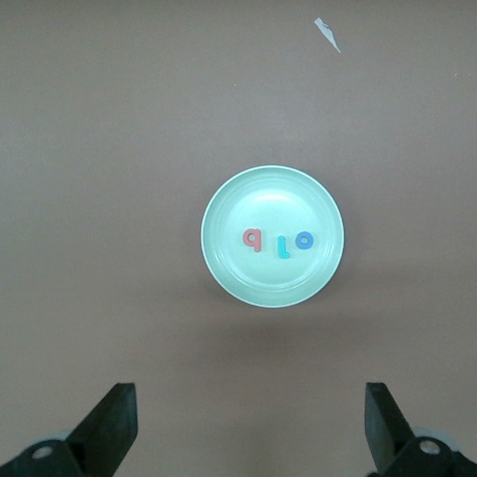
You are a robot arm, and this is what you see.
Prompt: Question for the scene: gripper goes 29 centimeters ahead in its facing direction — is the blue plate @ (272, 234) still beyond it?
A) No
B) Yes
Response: B

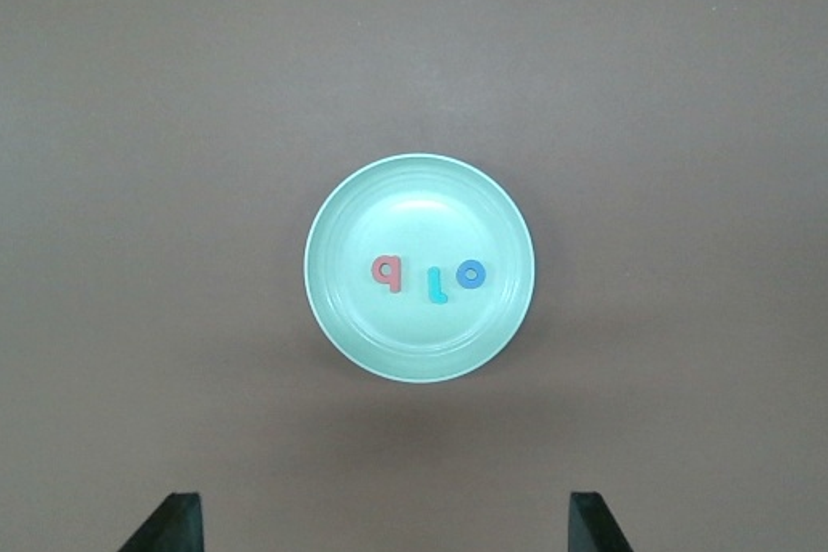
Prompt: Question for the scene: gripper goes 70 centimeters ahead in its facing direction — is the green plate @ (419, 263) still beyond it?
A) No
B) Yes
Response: A

